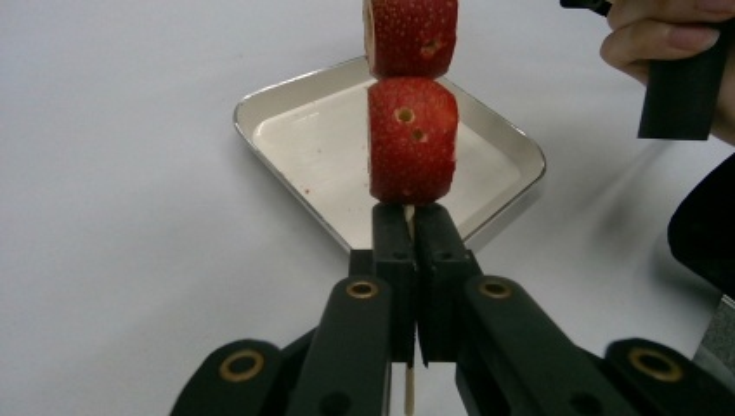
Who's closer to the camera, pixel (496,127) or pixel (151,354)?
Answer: pixel (151,354)
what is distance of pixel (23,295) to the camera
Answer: 154 mm
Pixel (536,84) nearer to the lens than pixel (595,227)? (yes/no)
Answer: no
